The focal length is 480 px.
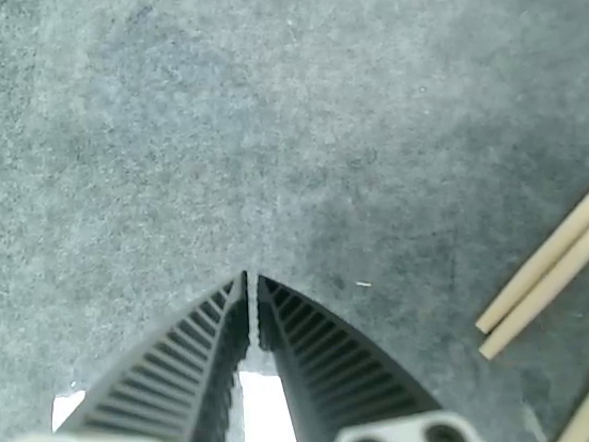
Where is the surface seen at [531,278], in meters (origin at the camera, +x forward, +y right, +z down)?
(0.142, 0.069, 0.016)

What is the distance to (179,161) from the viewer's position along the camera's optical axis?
17.5cm

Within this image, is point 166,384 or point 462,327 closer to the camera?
point 166,384

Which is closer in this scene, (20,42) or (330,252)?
(330,252)

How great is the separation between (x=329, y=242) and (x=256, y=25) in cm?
8.3

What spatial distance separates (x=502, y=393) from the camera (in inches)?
5.64

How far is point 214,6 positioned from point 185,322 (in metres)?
0.123

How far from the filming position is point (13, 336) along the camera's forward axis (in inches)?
7.34

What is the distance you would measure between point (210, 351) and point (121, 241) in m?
0.095

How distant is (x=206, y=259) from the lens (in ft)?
0.557

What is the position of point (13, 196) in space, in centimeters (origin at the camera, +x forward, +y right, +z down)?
(19.2, -11.3, -1.0)

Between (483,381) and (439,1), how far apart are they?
0.391 feet

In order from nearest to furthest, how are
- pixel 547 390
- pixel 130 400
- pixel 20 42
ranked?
1. pixel 130 400
2. pixel 547 390
3. pixel 20 42

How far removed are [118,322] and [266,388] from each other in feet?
0.197

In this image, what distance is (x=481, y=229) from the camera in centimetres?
14.8

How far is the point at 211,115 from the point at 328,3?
0.056 metres

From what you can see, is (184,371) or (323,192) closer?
(184,371)

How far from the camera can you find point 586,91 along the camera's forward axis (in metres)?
0.144

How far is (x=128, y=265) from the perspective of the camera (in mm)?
177

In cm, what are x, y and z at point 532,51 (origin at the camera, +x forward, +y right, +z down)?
(14.8, 7.3, -5.2)

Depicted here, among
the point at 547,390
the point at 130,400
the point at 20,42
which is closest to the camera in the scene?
the point at 130,400

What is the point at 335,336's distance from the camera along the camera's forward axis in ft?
0.338

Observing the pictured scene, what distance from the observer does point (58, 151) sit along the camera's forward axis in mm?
189
